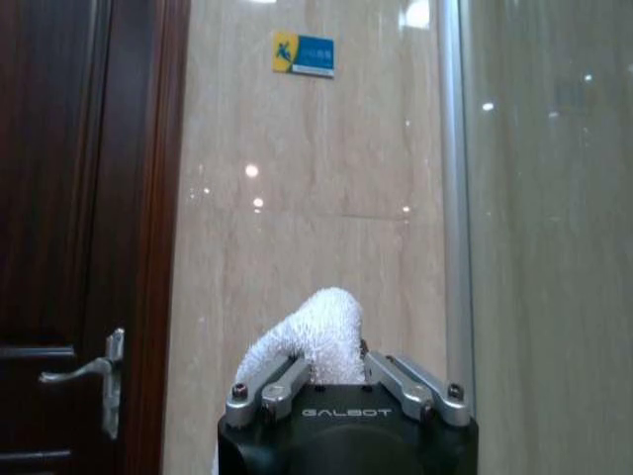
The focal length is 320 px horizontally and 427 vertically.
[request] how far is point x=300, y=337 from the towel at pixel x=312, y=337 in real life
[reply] Between the towel at pixel x=312, y=337 and point x=300, y=337, the distance is 0.7 centimeters.
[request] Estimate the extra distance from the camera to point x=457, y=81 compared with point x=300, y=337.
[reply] The camera's distance to point x=457, y=81 is greater than its distance to point x=300, y=337 by 48.2 centimeters.
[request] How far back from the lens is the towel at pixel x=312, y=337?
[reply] The towel at pixel x=312, y=337 has a depth from the camera of 17.0 centimeters.
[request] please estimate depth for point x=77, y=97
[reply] The estimated depth of point x=77, y=97 from the camera is 65.6 centimeters.
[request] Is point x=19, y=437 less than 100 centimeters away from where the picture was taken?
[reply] Yes
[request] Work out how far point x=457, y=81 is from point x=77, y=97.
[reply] The straight-line distance between point x=457, y=81 and point x=77, y=97 is 79.0 centimeters.
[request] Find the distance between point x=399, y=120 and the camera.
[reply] The camera is separated from point x=399, y=120 by 64.9 centimeters.
